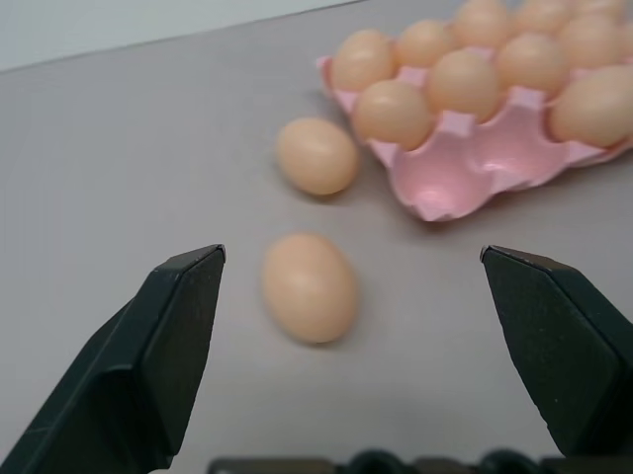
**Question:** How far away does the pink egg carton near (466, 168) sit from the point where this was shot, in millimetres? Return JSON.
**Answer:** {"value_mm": 198}

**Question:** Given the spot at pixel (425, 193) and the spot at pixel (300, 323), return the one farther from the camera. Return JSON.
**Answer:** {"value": "spot at pixel (425, 193)"}

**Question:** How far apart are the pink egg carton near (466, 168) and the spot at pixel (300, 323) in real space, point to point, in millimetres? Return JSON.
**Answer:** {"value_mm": 119}

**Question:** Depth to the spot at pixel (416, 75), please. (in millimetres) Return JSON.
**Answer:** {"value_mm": 219}

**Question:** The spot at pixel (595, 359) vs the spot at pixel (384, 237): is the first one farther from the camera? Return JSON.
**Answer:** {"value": false}

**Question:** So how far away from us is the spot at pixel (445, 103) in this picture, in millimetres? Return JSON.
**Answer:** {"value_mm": 205}

